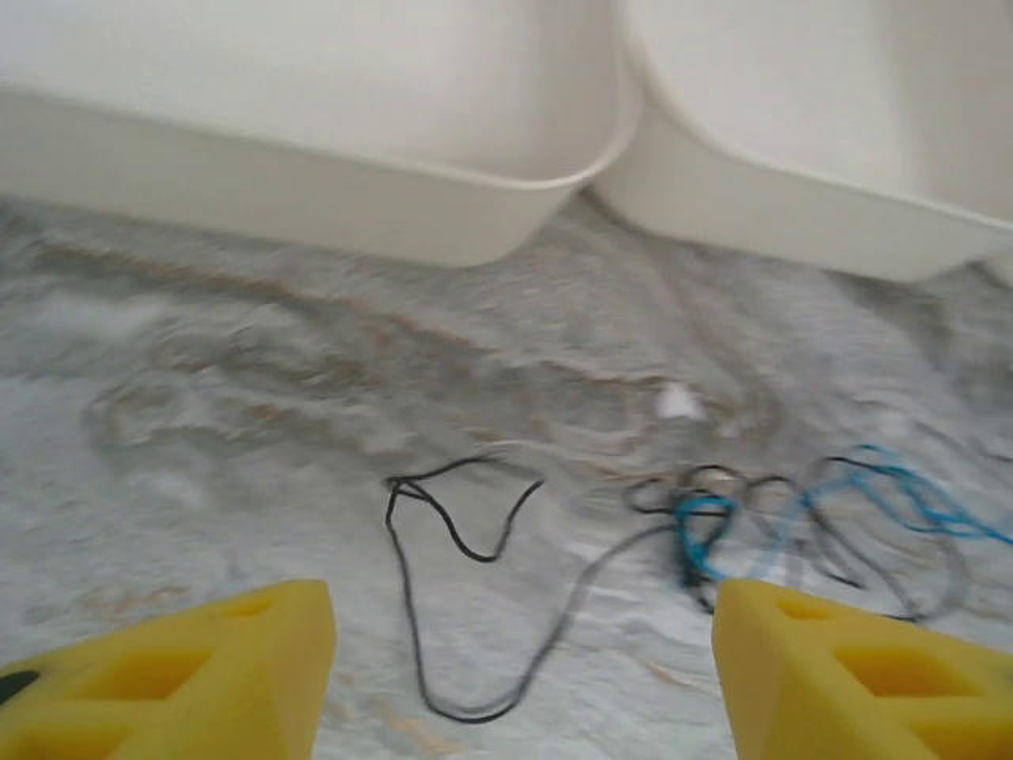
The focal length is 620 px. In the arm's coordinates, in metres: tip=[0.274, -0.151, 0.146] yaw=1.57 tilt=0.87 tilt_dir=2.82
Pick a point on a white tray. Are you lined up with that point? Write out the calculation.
White tray: pixel (420, 130)
Spot straight below the gripper: (382, 615)
Error right in the picture ~ -0.001 m
Error up in the picture ~ 0.197 m
Picture right, in the arm's axes = (cos(yaw), sin(yaw)) = (cos(1.57), sin(1.57)) = (0.001, 1.000)
Picture up, in the arm's axes = (-sin(yaw), cos(yaw)) = (-1.000, 0.001)
Move = error right * picture right + error up * picture up = -0.001 * (0.001, 1.000) + 0.197 * (-1.000, 0.001) = (-0.197, -0.001) m
Target = tip + move = (0.274, -0.151) + (-0.197, -0.001) = (0.077, -0.152) m
Distance to move = sqrt((-0.197)**2 + (-0.001)**2) = 0.197 m
Lined up (within 0.02 m)? 0.197 >= 0.02, so no
